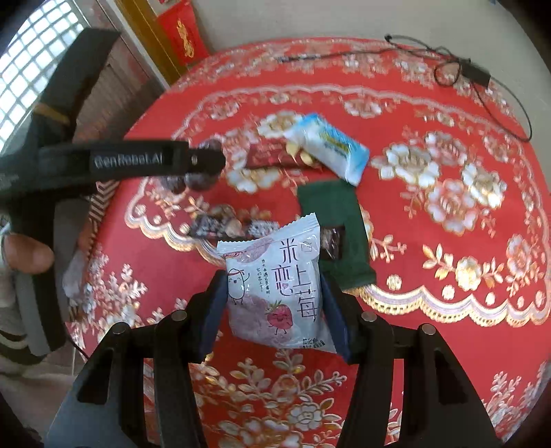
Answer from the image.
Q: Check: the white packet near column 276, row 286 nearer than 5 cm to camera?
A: No
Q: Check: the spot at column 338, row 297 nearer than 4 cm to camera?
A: No
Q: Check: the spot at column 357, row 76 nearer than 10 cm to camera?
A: No
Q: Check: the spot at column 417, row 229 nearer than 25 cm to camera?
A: Yes
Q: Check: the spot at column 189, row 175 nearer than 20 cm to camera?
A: Yes
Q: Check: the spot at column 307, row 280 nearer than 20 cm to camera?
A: Yes
